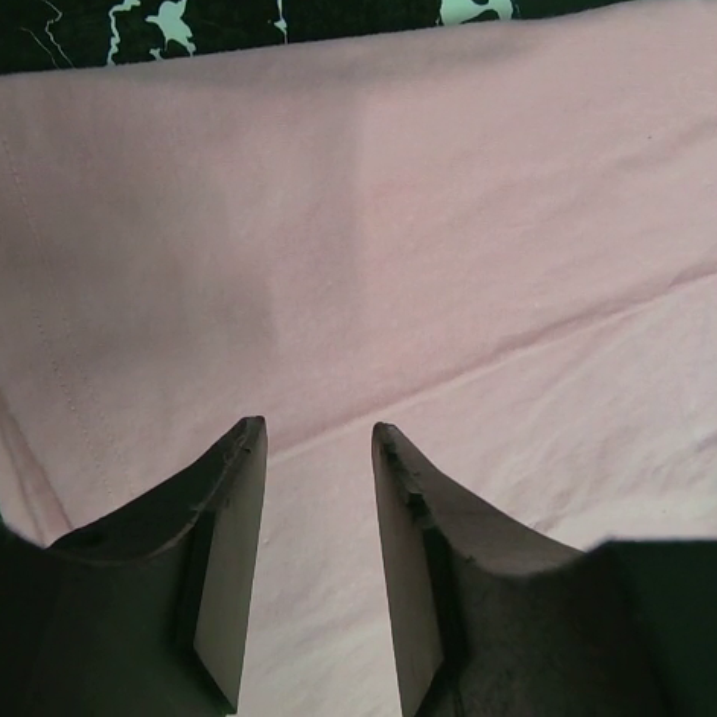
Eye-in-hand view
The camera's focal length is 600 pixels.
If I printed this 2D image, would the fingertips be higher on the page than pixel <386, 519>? yes
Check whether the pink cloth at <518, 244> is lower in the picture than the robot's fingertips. no
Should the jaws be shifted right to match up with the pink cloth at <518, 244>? yes
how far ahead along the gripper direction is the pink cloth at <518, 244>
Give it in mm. 90
